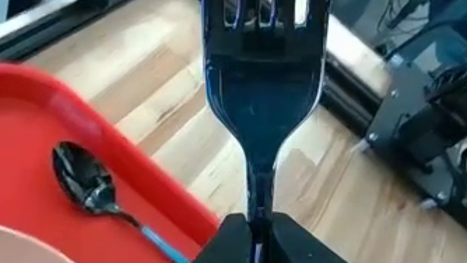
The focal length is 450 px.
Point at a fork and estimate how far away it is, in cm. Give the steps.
Position in the image: (264, 51)
Opposite edges: (206, 86), (320, 86)
Apparent span = 320 − 206 = 114 px
True span ≈ 2.4 cm
Distance from the camera = focal length × true span / apparent span = 450 × 2.4 / 114 = 9.5 cm
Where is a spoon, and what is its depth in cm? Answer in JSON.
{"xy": [84, 179], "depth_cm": 34.7}
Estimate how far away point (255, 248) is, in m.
0.092
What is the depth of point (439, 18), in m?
1.493
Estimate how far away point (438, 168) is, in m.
0.557
